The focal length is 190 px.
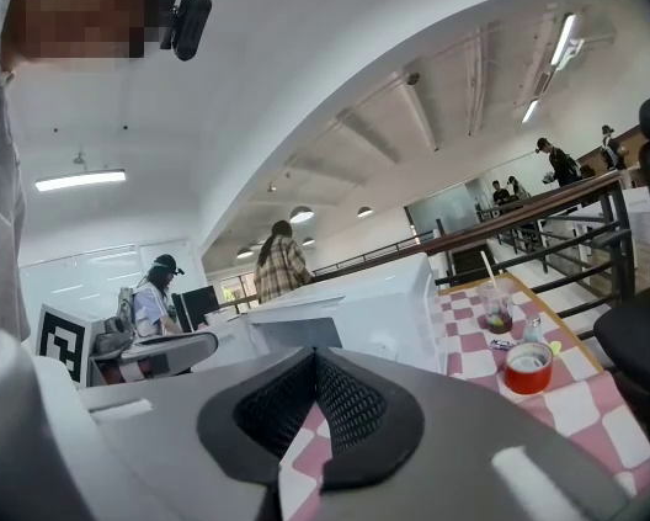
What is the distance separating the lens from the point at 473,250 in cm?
432.6

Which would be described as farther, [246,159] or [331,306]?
[246,159]

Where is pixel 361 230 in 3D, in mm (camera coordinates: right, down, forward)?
(1139, -917, 5705)

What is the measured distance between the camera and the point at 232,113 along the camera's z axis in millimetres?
1842

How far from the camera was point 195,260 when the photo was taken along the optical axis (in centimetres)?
312.0

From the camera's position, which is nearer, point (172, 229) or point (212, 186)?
point (212, 186)

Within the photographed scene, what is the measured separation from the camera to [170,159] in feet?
8.11

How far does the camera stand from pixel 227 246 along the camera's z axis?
524.2 cm

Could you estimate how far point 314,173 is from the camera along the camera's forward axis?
448.3 cm

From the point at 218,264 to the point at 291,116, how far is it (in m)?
4.85

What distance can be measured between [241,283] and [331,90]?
540.9 centimetres

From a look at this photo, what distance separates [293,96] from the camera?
126.3cm

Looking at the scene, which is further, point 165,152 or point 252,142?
point 165,152

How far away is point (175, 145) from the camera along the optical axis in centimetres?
226.7

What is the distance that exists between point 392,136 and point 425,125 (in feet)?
2.98

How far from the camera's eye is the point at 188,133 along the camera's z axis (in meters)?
2.22

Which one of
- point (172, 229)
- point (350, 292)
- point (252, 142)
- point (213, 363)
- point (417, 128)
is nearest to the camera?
point (350, 292)

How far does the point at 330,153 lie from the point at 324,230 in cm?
254.8

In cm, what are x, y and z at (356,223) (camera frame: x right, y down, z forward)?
(99.3, -115.7, 573.4)

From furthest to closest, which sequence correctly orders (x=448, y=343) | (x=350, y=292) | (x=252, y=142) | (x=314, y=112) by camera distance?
1. (x=252, y=142)
2. (x=314, y=112)
3. (x=448, y=343)
4. (x=350, y=292)

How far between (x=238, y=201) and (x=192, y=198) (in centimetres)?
197.1

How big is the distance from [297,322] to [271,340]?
11.8 centimetres

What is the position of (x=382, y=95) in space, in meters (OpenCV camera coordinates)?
(1.050, -2.907, 2.544)
